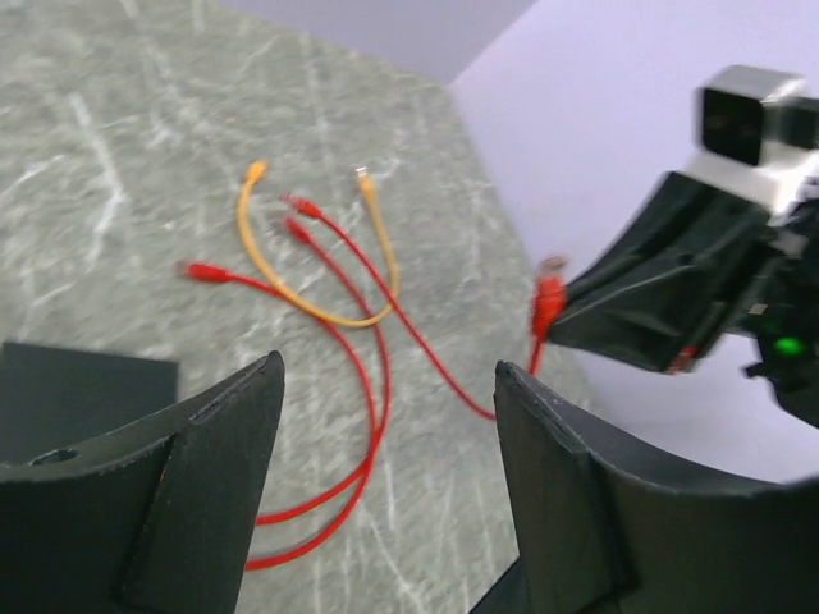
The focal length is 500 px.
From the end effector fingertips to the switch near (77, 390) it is 245 millimeters.
